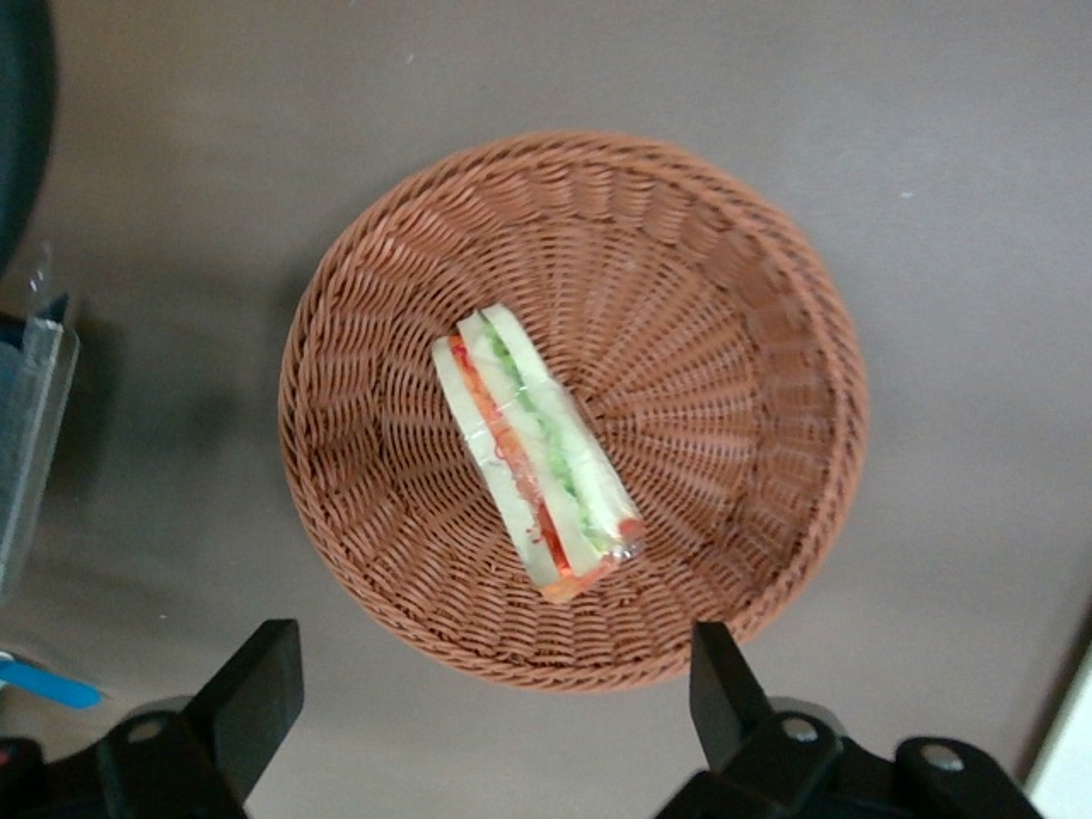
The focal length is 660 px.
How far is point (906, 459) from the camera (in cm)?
38.3
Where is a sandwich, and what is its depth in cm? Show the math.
Position in the image: (538, 453)
Edge pixels: (484, 478), (582, 420)
Span in pixels = sqrt((582 - 484)^2 + (478 - 420)^2) = 114 px
Physical span: about 5.2 cm
Distance = focal length * physical span / span in pixels = 660 * 5.2 / 114 = 30.1 cm
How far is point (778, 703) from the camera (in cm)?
42.9
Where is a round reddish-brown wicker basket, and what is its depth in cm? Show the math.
Position in the image: (751, 306)
Edge pixels: (280, 428), (866, 395)
Span in pixels = sqrt((866 - 280)^2 + (428 - 395)^2) = 587 px
Physical span: about 29.1 cm
Distance = focal length * physical span / span in pixels = 660 * 29.1 / 587 = 32.7 cm
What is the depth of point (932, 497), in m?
0.388
